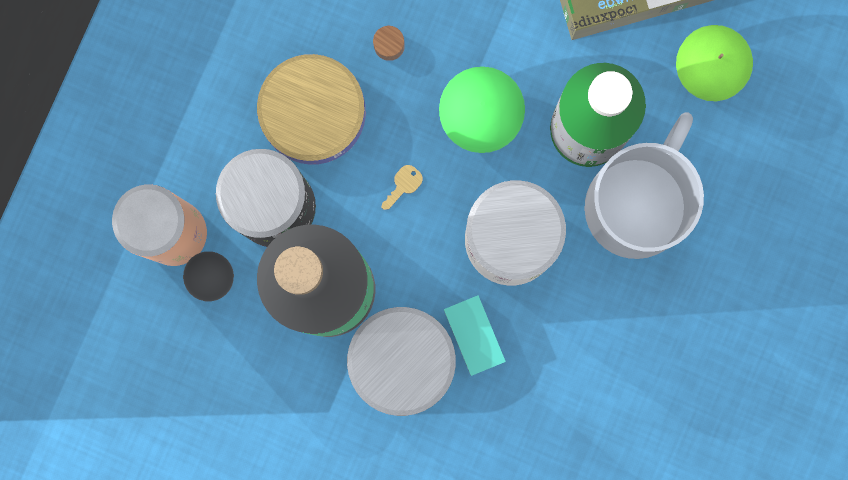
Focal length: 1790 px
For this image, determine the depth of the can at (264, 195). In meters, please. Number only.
1.32
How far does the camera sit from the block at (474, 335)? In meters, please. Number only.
1.41
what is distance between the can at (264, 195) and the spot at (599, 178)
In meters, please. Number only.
0.25
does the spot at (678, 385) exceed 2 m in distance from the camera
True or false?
False.
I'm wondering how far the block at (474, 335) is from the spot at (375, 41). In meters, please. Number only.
0.25
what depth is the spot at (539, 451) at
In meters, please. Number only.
1.43
